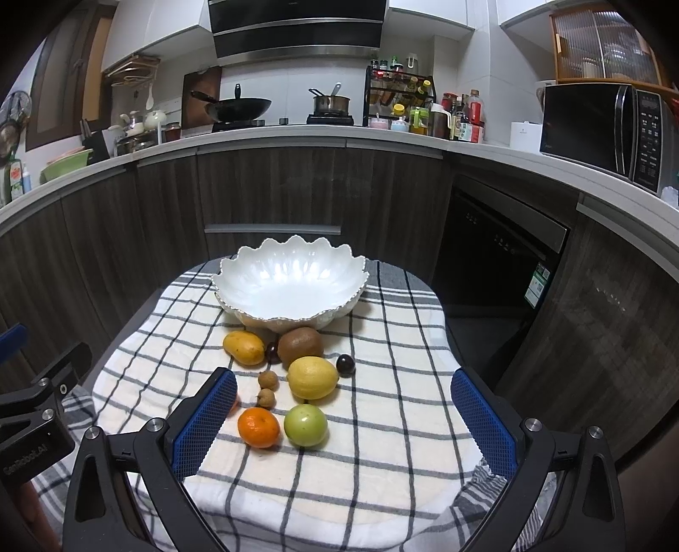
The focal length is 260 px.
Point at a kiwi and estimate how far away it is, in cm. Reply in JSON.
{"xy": [300, 343], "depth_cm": 33.7}
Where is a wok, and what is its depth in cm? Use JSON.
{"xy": [238, 106], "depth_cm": 84.6}
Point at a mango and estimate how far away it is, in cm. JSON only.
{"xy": [244, 347], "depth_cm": 33.7}
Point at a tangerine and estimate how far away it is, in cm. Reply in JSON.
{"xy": [259, 427], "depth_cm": 23.3}
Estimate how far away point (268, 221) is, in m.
0.972
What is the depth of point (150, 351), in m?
0.337
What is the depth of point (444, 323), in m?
0.456
